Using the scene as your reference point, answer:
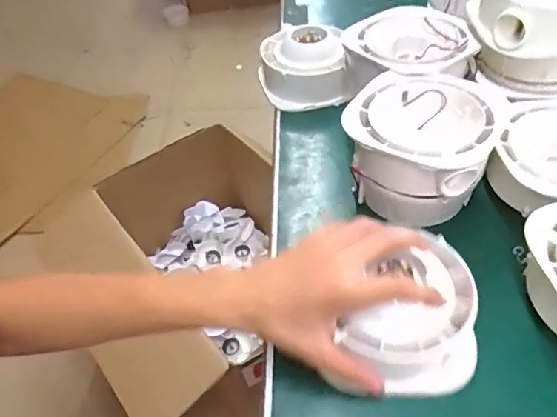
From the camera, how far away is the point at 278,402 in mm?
398

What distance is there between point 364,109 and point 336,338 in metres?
0.23

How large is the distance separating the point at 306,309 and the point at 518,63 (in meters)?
0.38

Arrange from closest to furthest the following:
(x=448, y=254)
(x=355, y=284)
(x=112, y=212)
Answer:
(x=355, y=284) → (x=448, y=254) → (x=112, y=212)

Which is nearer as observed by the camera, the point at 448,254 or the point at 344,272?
the point at 344,272

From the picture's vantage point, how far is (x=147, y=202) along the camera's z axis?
1.17 m

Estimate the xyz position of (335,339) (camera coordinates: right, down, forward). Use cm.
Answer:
(4.4, 10.1, 38.2)

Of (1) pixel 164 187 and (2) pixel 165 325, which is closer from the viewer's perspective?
(2) pixel 165 325

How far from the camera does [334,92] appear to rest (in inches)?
25.55

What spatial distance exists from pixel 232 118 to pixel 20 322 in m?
1.57

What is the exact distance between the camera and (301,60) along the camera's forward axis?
648 mm

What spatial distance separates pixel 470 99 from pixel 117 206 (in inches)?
34.59

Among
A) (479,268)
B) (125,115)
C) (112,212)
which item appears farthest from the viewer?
(125,115)

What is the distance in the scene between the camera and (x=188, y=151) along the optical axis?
1177 millimetres

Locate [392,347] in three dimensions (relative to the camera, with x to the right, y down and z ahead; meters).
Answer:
(0.086, 0.104, 0.373)

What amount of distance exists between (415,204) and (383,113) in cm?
9.7

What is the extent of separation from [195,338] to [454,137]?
0.49 m

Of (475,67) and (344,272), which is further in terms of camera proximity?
(475,67)

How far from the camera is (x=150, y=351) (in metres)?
0.76

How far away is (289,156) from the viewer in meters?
0.61

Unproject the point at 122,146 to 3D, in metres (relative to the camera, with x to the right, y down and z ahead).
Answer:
(-0.585, -0.233, 1.864)

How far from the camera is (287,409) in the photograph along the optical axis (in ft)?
1.31

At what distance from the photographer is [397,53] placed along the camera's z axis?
0.59 metres
